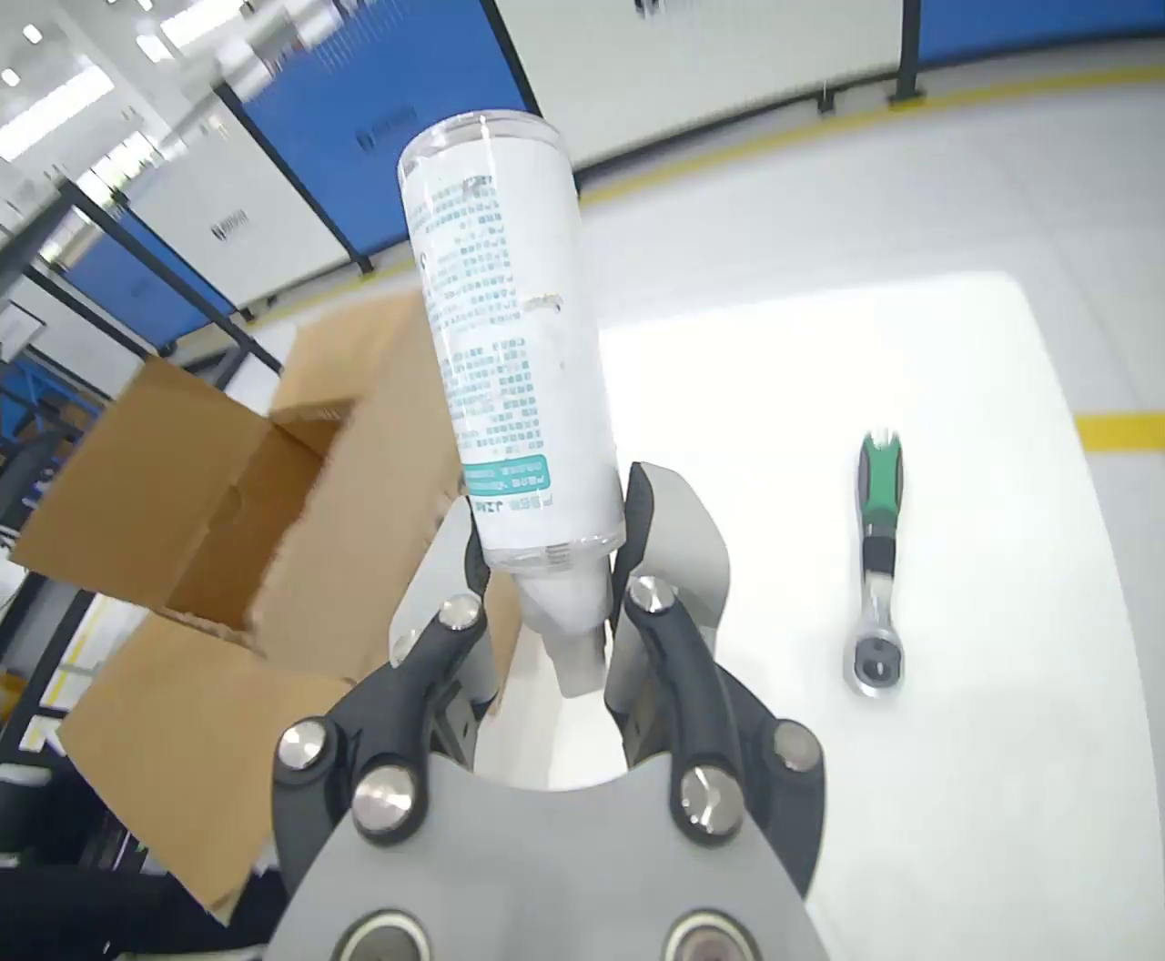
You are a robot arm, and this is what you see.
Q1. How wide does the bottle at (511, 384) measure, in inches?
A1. Best guess: 1.4 in.

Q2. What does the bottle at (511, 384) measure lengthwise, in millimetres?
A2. I make the bottle at (511, 384) about 135 mm.

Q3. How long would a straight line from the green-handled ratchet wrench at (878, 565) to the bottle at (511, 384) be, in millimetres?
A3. approx 315 mm

